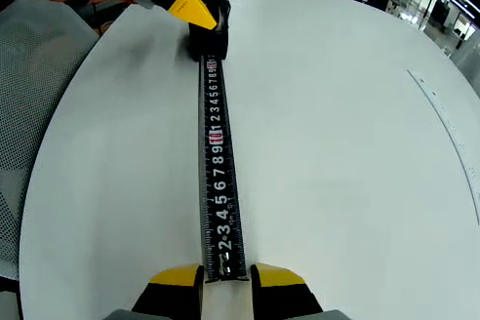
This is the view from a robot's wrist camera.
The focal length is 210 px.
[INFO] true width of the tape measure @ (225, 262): 2.4 cm
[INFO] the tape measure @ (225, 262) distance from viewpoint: 11.4 cm
